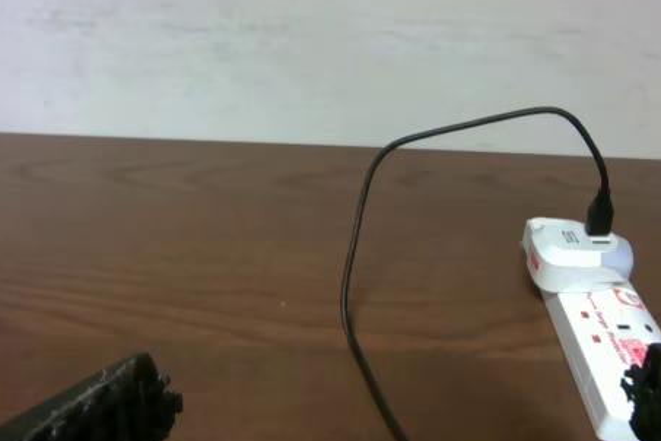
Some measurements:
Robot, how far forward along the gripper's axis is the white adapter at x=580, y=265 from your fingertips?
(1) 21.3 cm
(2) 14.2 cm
(1) 21.3 cm
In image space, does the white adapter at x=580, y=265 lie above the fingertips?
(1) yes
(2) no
(1) yes
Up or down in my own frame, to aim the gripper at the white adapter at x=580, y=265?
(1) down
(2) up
(1) down
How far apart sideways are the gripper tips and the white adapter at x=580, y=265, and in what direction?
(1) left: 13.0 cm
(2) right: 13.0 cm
(2) right: 13.0 cm
